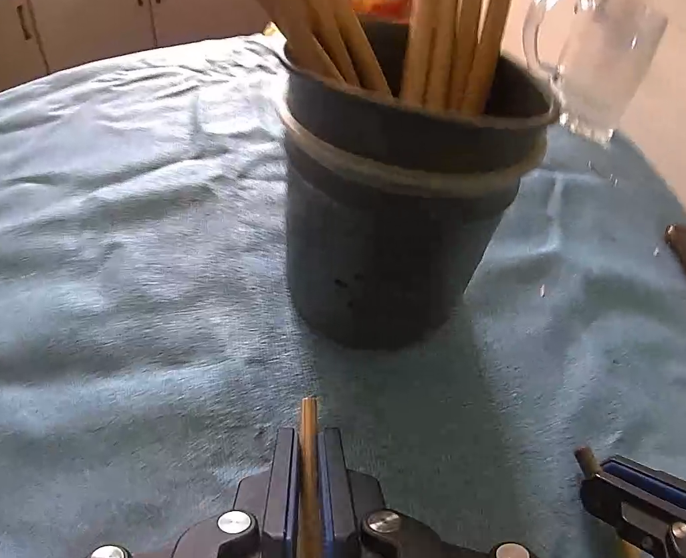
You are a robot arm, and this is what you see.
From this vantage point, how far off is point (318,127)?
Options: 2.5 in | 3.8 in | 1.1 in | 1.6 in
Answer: 3.8 in
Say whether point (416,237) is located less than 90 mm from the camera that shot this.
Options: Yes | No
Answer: No
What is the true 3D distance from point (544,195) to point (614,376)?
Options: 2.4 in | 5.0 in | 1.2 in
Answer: 5.0 in
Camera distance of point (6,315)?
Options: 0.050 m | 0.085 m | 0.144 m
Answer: 0.144 m
